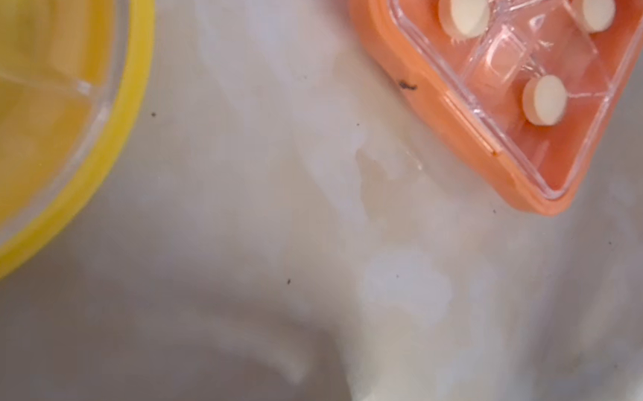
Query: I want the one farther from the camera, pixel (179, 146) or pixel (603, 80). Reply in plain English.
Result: Pixel (603, 80) is the more distant one.
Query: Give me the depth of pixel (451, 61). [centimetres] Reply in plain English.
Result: Somewhere near 9.9 centimetres.
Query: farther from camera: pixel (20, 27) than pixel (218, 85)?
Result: no
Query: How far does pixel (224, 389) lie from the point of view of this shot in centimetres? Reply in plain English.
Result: 9.5 centimetres or so.
